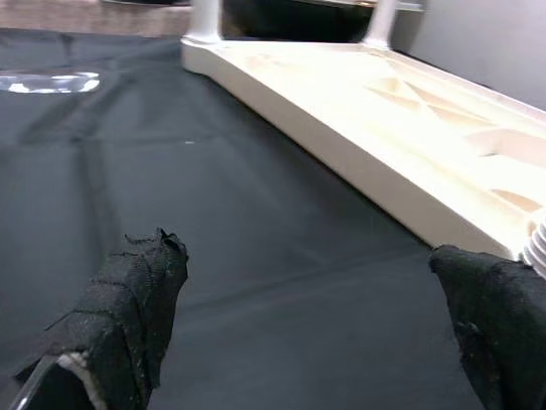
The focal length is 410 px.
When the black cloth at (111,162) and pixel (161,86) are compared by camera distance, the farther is pixel (161,86).
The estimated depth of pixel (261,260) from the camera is 270 millimeters.
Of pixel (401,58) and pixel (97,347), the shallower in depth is pixel (97,347).
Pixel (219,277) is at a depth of 252 millimeters.
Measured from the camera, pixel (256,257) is 272 millimeters away.
